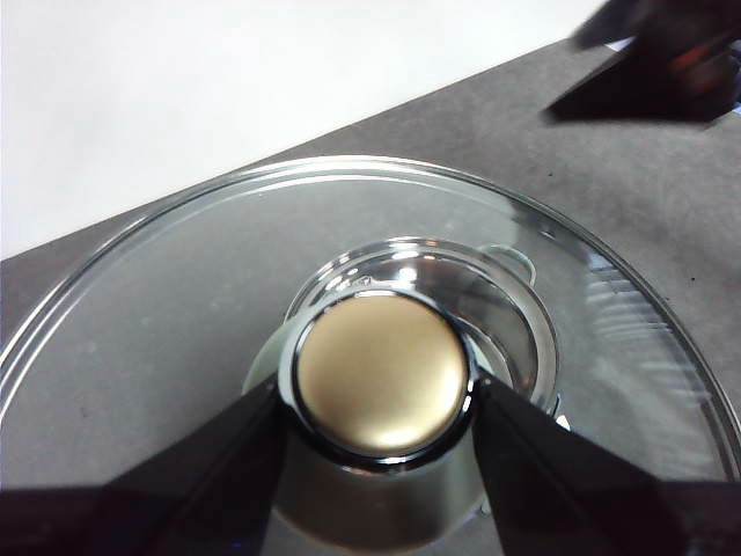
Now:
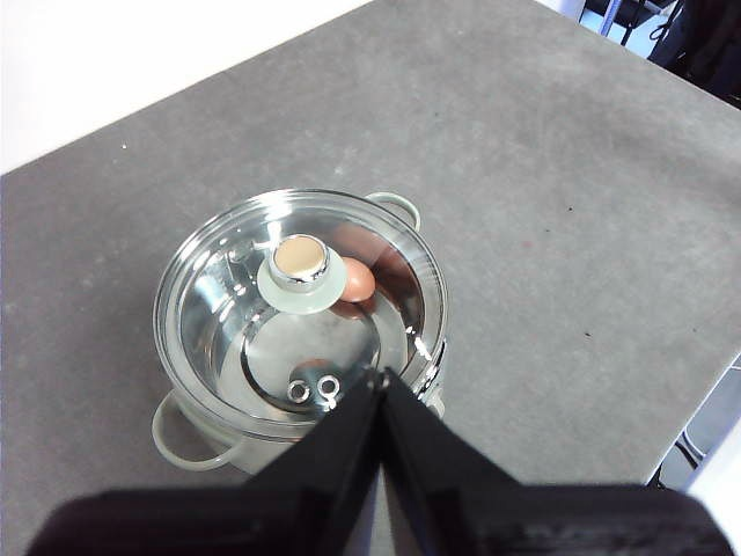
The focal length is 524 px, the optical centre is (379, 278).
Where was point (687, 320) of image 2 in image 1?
out of view
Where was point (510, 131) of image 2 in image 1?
[626, 200]
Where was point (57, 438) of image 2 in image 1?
hidden
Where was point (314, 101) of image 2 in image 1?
[431, 160]
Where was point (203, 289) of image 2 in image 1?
hidden
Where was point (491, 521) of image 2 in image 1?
on the gripper
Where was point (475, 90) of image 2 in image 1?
[590, 159]
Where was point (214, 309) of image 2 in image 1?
hidden
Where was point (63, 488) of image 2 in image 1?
hidden
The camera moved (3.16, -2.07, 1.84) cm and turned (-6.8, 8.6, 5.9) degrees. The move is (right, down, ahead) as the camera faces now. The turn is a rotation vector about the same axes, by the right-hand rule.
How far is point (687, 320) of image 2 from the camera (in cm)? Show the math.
Same point in image 1: out of view, so can't triangulate
Estimated depth ≈ 60.9 cm
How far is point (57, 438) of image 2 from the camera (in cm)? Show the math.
Same point in image 1: hidden, so can't triangulate
Estimated depth ≈ 50.2 cm
